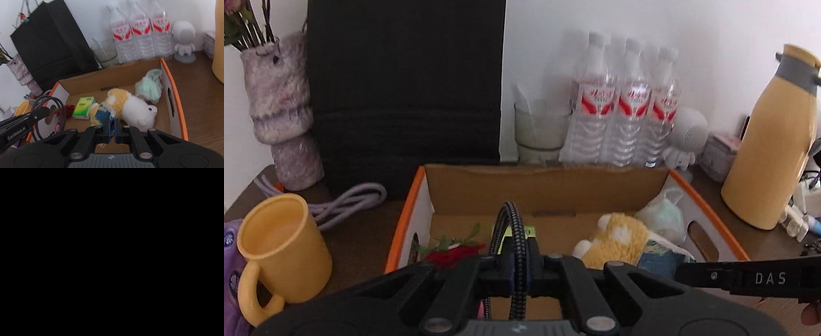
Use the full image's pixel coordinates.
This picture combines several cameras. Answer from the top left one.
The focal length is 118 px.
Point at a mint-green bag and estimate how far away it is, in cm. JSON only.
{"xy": [149, 87], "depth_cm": 23.0}
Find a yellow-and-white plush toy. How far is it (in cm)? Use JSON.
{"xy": [132, 107], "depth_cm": 22.2}
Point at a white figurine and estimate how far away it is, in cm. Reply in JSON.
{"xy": [184, 39], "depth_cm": 28.0}
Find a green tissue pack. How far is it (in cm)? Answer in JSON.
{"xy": [84, 105], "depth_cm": 31.3}
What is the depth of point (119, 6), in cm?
28.6
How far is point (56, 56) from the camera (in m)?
0.34
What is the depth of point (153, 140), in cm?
7.5
